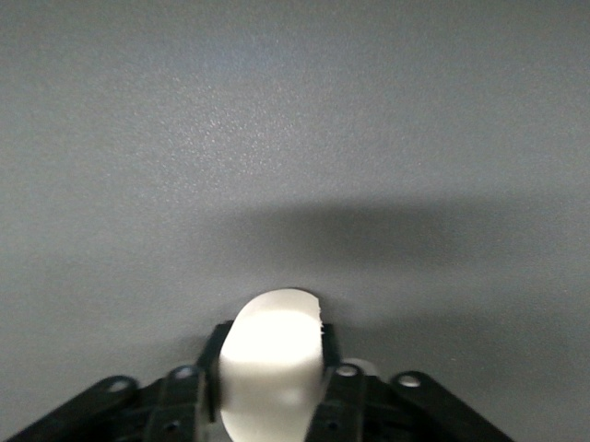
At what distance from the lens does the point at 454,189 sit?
5.97 inches

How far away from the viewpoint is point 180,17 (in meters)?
0.149

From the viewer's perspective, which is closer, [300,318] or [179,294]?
[300,318]

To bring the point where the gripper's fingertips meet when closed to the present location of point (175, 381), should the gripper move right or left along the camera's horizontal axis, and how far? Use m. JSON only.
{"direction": "left", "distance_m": 0.029}

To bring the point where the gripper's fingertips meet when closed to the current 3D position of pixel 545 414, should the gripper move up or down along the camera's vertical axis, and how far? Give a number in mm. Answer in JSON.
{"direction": "down", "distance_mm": 23}

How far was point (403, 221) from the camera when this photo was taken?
154mm

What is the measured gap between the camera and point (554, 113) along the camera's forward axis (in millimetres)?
147

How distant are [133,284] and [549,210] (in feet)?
0.608

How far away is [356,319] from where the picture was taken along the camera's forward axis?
6.25 inches

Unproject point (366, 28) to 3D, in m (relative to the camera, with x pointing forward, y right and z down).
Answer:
(0.147, 0.028, -0.081)

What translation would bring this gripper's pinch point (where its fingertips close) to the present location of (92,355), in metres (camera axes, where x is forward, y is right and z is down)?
(0.001, -0.085, -0.001)

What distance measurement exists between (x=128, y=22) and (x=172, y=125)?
0.047m

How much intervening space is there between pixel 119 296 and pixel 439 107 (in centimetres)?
16.3

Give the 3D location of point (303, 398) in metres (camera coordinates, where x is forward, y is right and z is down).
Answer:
(0.123, 0.002, 0.060)

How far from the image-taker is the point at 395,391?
110 mm

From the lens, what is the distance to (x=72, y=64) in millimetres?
153

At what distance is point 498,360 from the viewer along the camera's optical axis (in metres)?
0.158

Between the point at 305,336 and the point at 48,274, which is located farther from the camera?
the point at 48,274

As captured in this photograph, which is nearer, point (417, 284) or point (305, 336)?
point (305, 336)

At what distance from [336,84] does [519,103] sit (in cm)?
7.6

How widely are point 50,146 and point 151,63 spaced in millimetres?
59

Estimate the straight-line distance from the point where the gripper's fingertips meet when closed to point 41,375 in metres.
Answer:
0.111

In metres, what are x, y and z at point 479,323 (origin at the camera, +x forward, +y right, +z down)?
(0.157, 0.080, 0.044)

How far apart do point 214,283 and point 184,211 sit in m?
0.034

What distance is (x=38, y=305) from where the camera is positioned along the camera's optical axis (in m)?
0.164
